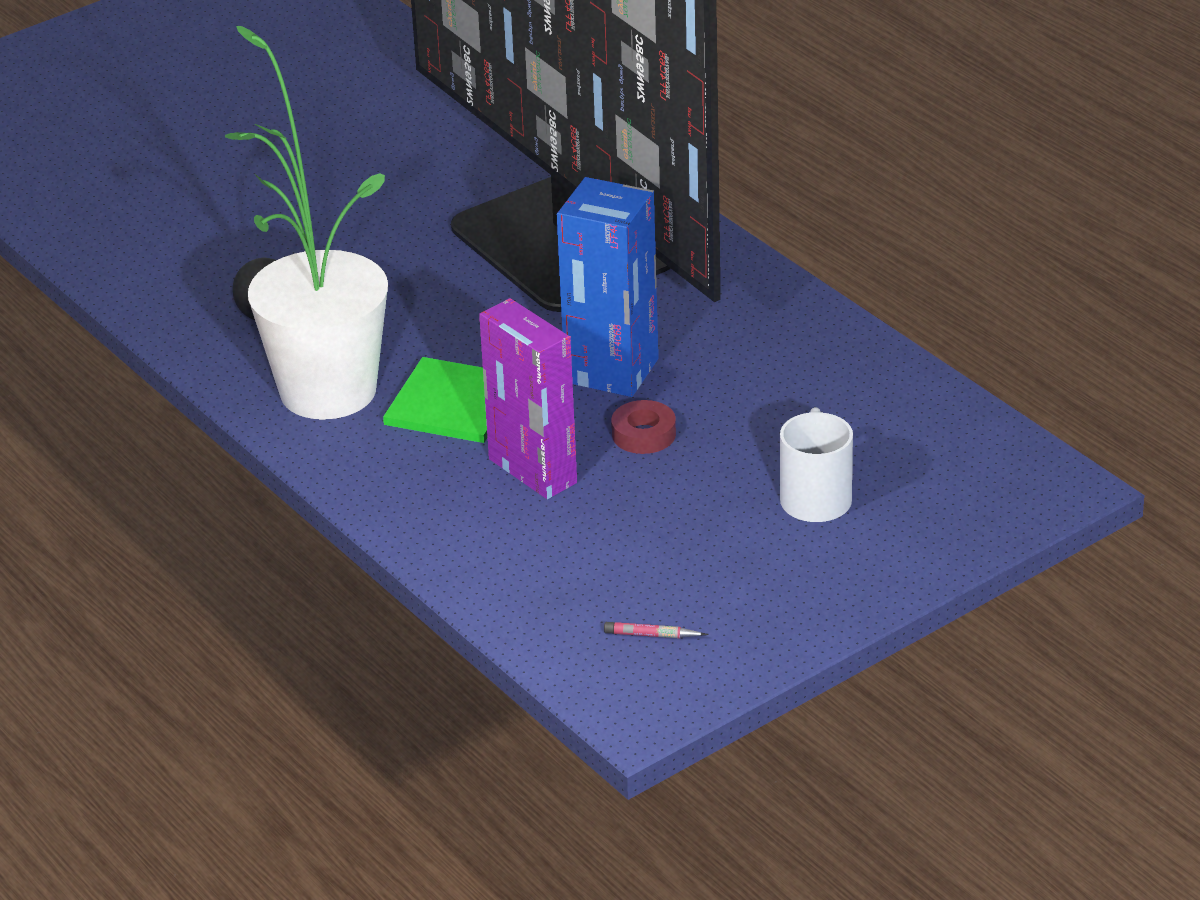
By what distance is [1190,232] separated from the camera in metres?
4.907

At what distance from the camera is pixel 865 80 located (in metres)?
5.278

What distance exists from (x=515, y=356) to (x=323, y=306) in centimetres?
23.5

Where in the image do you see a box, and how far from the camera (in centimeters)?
[528,397], 320.5 centimeters

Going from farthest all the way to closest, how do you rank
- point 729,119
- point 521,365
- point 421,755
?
point 729,119 → point 421,755 → point 521,365

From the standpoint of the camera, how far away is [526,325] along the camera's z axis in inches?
125.58

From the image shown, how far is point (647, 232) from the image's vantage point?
3.326 metres

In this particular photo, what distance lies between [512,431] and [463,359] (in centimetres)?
21.7

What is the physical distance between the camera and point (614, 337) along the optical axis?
10.999 ft

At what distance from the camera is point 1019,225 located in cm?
493.6

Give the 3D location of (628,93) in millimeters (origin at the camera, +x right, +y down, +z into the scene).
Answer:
(28, -356, 3362)

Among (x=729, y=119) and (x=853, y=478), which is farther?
(x=729, y=119)

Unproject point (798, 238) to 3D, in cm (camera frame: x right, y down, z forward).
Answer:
(29.1, -31.0, 492.8)

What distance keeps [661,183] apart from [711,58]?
20.5 centimetres

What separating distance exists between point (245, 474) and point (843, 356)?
1.309 m

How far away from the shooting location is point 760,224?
195.32 inches

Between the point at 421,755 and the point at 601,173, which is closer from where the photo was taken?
the point at 601,173

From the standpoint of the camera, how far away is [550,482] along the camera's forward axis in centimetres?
325.1
